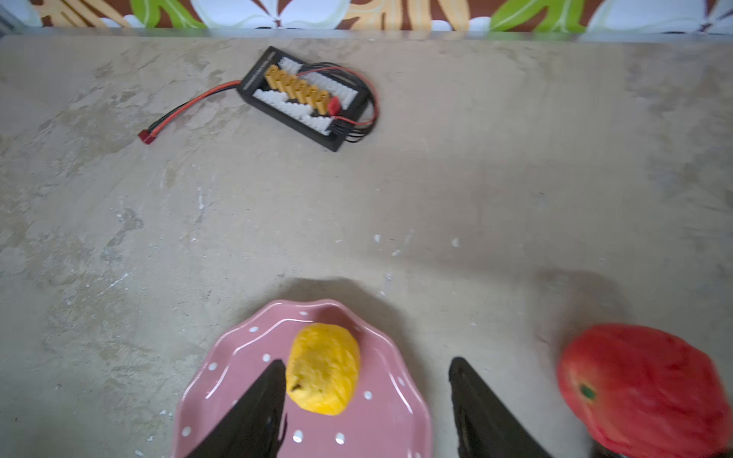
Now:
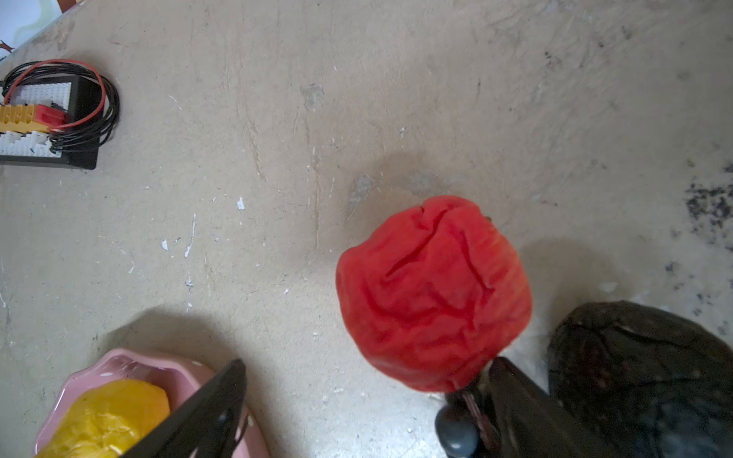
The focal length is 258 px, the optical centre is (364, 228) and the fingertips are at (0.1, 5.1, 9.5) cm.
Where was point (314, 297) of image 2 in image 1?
[496, 342]
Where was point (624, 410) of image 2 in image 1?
out of view
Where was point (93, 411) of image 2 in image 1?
[339, 344]
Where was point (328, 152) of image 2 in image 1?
[540, 244]
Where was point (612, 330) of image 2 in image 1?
out of view
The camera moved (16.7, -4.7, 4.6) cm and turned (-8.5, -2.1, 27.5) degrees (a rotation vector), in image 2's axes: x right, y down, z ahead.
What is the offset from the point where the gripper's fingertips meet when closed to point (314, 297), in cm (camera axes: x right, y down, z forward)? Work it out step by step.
Same point in image 1: (496, 342)
Lens distortion: small
Corrected for the turn = (496, 342) rotated by (8.5, 2.1, -27.5) degrees = (532, 229)
Parallax in x = 532 - 314 = 218 px
Pixels from centre = 532 - 364 = 168 px
Depth = (focal length · move right - pixels from centre · move ahead) / parallax = (258 · 16.7 - 168 · 4.6) / 218 = (4308.6 - 772.8) / 218 = 3535.8 / 218 = 16.2 cm
Right of the camera ≈ -3.2 cm
Down from the camera ≈ 4.1 cm
From the fingertips = (right, down, depth) - fingertips = (-3.2, 4.1, 16.2) - (0.1, 5.1, 9.5) = (-3.3, -1.0, 6.7) cm
Between the fingers? no
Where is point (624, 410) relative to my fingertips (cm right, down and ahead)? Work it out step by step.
Same point in image 1: out of view, so can't triangulate
Estimated depth ≈ 8.4 cm
Right of the camera ≈ 8.6 cm
Down from the camera ≈ 5.6 cm
From the fingertips = (right, down, depth) - fingertips = (8.6, 5.6, 8.4) - (0.1, 5.1, 9.5) = (8.5, 0.5, -1.1) cm
Between the fingers? no
